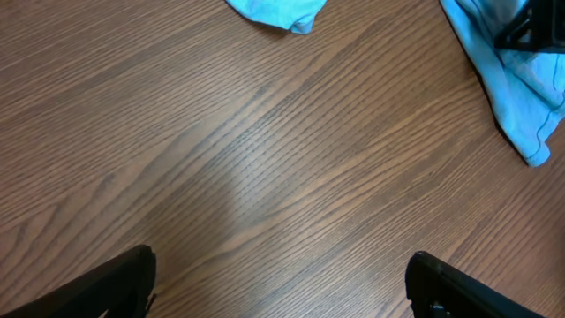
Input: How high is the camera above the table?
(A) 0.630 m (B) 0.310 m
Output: (B) 0.310 m
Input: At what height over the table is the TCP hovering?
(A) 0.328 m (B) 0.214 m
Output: (B) 0.214 m
